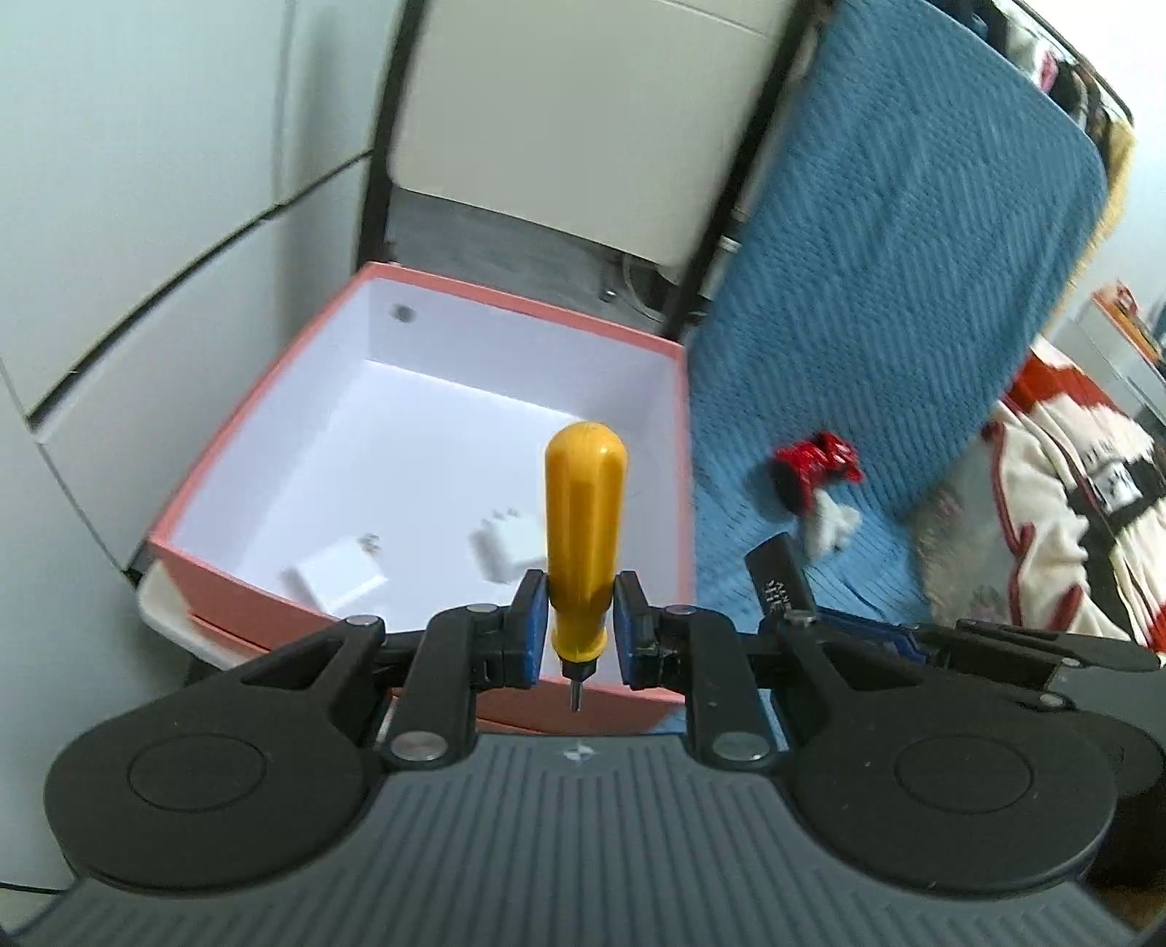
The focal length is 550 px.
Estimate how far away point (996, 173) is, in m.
0.354
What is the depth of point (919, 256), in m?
0.426
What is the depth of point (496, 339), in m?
0.521
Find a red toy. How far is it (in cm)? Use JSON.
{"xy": [803, 468], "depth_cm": 53.3}
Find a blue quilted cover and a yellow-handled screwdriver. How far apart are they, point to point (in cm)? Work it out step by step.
Blue quilted cover: pixel (917, 234), depth ≈ 41.4 cm
Yellow-handled screwdriver: pixel (584, 455), depth ≈ 12.3 cm
Gap in the image plane ≈ 38.1 cm
Depth gap = 41.4 - 12.3 = 29.1 cm
Distance = √(gap in the image plane² + depth gap²) = √(38.1² + 29.1²) = 47.9 cm
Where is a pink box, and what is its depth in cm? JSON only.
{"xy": [407, 419], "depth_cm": 51.2}
